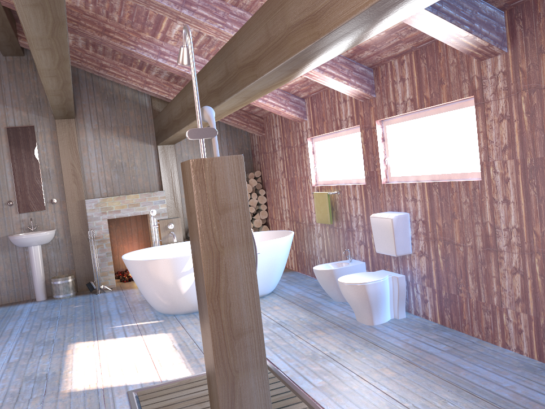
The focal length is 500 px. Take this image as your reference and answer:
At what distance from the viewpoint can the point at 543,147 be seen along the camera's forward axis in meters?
2.96

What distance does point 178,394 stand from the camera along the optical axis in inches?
129

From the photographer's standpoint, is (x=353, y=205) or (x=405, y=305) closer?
(x=405, y=305)

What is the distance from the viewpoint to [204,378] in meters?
3.50

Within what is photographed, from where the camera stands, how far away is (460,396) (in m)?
2.85

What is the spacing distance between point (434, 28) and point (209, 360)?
7.67ft

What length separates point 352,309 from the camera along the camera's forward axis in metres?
4.78

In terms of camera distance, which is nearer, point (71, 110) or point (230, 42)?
point (230, 42)

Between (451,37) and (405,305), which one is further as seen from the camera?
(405,305)

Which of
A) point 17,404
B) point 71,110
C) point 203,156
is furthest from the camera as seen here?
point 71,110

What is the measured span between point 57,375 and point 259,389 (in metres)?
2.22

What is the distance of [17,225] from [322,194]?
4.33m

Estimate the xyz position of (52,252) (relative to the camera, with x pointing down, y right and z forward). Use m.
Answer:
(0.68, -3.12, 7.11)

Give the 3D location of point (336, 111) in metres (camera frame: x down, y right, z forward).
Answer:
(-0.98, 0.68, 5.27)

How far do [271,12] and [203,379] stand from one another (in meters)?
2.44

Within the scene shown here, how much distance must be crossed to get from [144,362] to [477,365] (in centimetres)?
245

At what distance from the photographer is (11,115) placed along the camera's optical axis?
6.88 m

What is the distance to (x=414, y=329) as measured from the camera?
4036mm

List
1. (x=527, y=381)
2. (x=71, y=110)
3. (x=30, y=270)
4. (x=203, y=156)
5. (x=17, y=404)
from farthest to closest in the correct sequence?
(x=30, y=270) → (x=71, y=110) → (x=17, y=404) → (x=527, y=381) → (x=203, y=156)

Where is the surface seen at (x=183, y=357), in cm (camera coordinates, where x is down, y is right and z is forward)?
(122, -71, 398)

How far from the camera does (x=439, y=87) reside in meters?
3.74

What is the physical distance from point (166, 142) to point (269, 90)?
3.72 m

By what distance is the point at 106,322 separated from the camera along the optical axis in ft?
17.5
